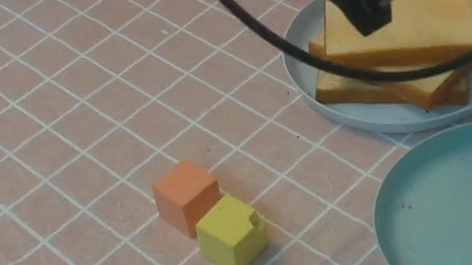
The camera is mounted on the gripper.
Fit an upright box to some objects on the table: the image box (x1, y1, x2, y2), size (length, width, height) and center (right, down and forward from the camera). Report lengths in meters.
1. orange block: [152, 159, 222, 238], [0.039, 0.036, 0.039], [-0.034, 0.052, 0.636] m

